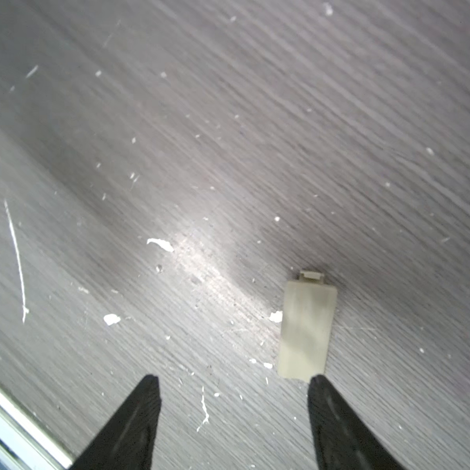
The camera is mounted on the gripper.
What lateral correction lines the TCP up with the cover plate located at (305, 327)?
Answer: 3.6 cm right
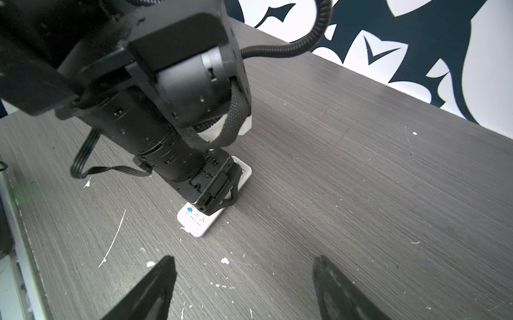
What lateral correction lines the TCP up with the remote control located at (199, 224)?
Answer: 6.1 cm left
